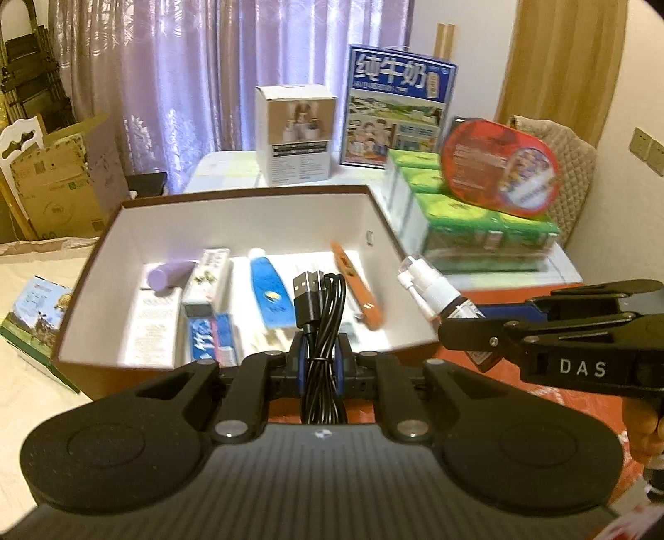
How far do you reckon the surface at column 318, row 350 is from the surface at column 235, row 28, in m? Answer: 1.458
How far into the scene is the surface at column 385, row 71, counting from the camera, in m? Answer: 0.538
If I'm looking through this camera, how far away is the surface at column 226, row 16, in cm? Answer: 98.4
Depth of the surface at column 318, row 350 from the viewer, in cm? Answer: 14.6
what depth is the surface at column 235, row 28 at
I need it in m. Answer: 1.042
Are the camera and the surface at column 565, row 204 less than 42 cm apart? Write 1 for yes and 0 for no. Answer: 0
